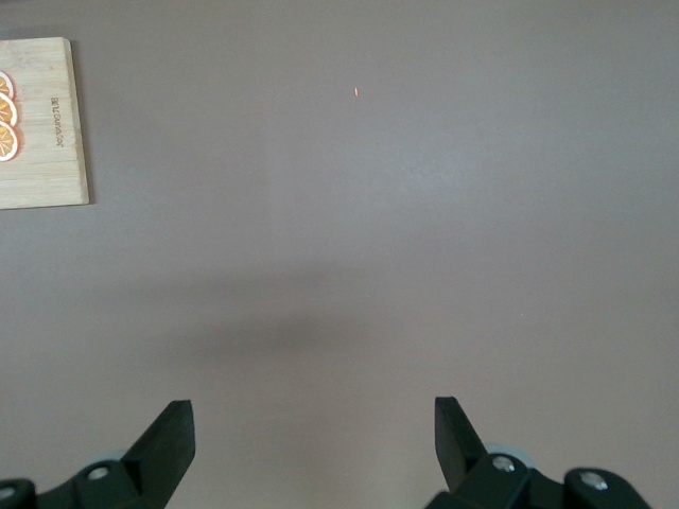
[request] How far back from the lens is the spot at column 118, row 93, in centimeters? Roughly is fine.
[reply] About 61 centimeters.
[request] How far back from the lens is the spot at column 125, row 134, in centimeters? Roughly is fine.
[reply] About 62 centimeters.
[request] From the camera, how far is the spot at column 256, row 49, in centimeters? Roughly is fine.
[reply] About 60 centimeters.
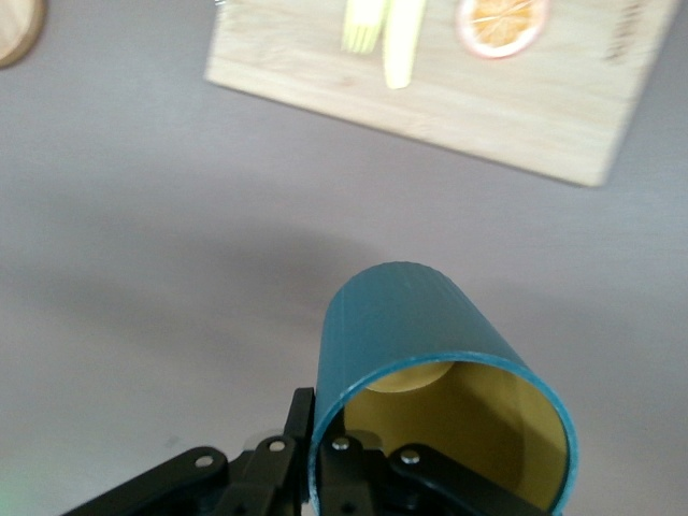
[request] How far back from the lens is the spot at column 91, row 203, in centimeters? Roughly is fine.
[reply] About 39 centimeters.
[request] How far back from the lens is the spot at column 617, row 497, in centimeters? Roughly is fine.
[reply] About 37 centimeters.
[request] From the camera, how far is the spot at column 234, row 259, in centimeters? Roughly is fine.
[reply] About 38 centimeters.
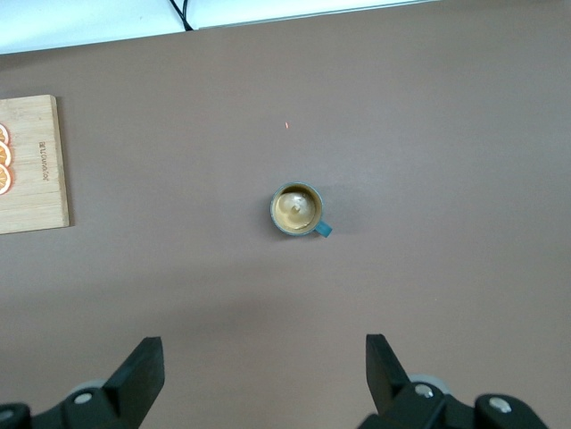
[request] How far back from the lens is the spot at column 386, row 214, in centimeters? Roughly is fine.
[reply] About 63 centimeters.
[request] How far back from the lens is the spot at column 296, row 254, in centimeters? Roughly is fine.
[reply] About 63 centimeters.
[request] From the camera, how far is the spot at column 526, row 88, in centimeters? Roughly is fine.
[reply] About 62 centimeters.
